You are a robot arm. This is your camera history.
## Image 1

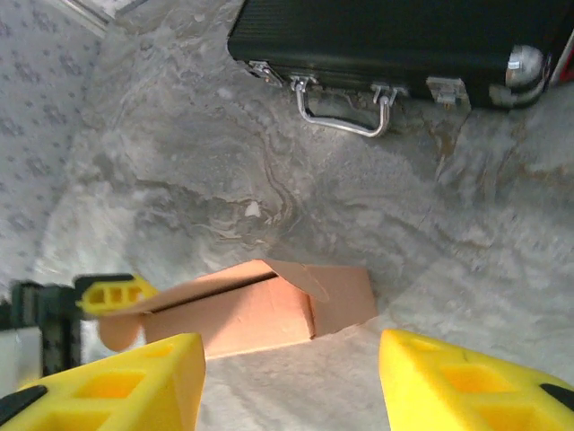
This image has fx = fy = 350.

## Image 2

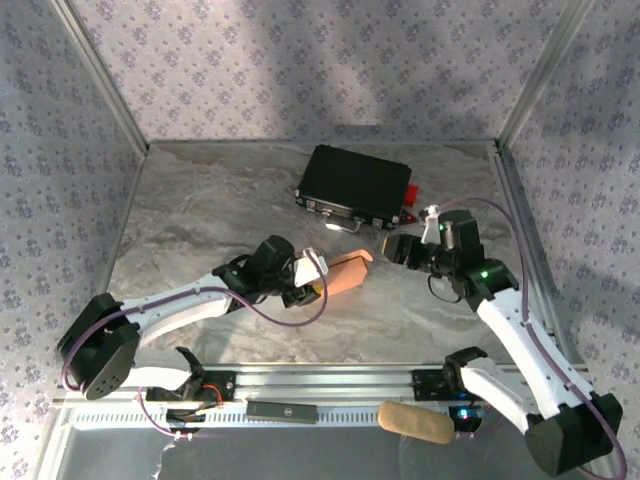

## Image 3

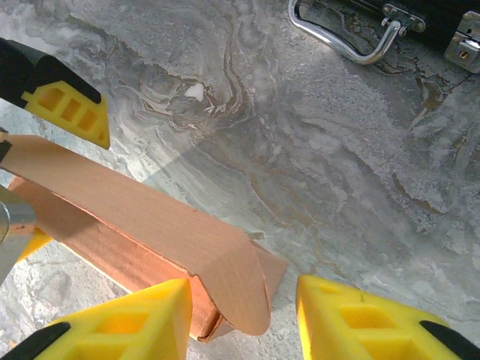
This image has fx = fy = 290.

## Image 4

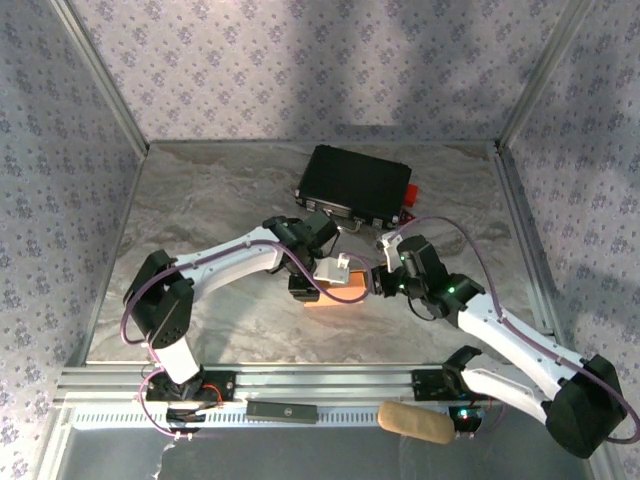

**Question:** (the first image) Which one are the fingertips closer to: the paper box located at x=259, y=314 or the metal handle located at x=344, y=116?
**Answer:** the paper box

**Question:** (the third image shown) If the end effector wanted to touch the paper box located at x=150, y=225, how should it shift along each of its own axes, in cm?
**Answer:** left 3.5 cm, up 1.0 cm, forward 2.3 cm

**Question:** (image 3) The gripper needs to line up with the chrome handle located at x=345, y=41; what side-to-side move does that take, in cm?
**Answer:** right 8.6 cm

